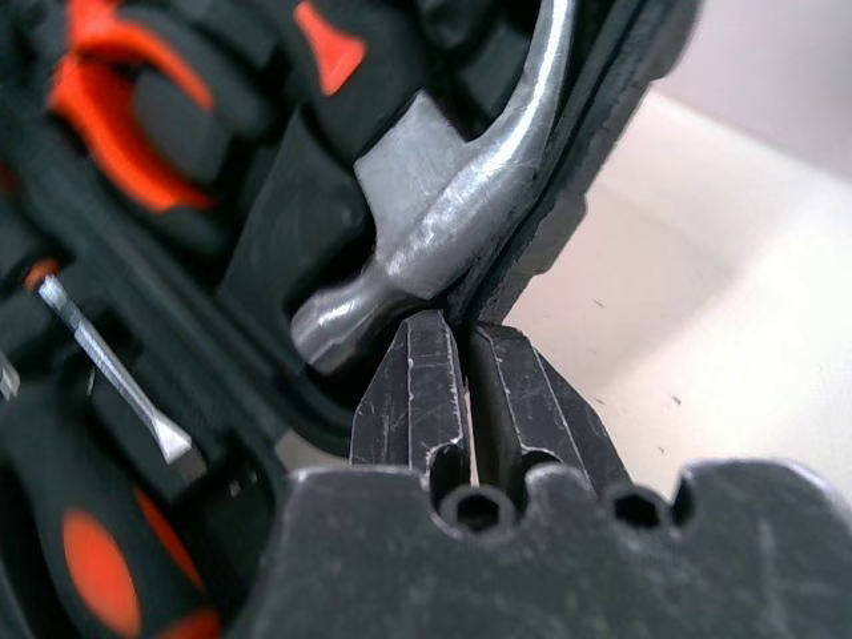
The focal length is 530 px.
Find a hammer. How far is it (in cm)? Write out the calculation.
Position in the image: (439, 214)
Edge pixels: (297, 348), (571, 43)
Apparent size = √((571 − 297)² + (348 − 43)²) = 410 px
Real size ≈ 8.4 cm
Distance = focal length × real size ÷ apparent size = 530 × 8.4 ÷ 410 = 10.9 cm
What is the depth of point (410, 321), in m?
0.099
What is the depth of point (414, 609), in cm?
4.2
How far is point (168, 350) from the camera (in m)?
0.149
